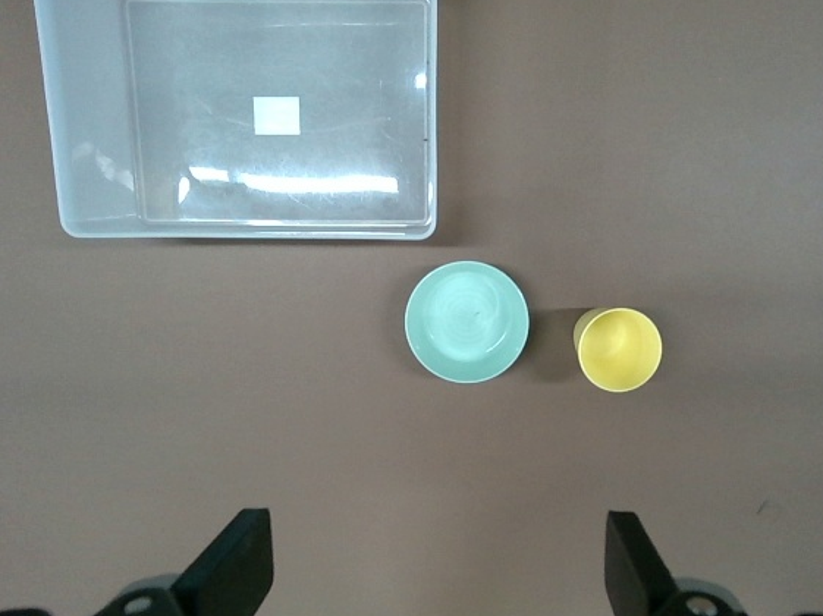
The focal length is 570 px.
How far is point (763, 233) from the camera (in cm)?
57.6
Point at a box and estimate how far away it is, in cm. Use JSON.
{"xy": [87, 194], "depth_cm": 50.2}
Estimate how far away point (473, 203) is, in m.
0.572
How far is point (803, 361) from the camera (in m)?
0.599
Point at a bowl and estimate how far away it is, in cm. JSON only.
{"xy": [468, 320], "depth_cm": 59.4}
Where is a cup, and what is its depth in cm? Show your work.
Pixel: (619, 348)
Edges: (617, 308), (617, 392)
Size in the image = 392 − 308 = 84 px
Actual size ≈ 8.3 cm
Depth = focal length × actual size / size in the image = 570 × 8.3 / 84 = 56.3 cm
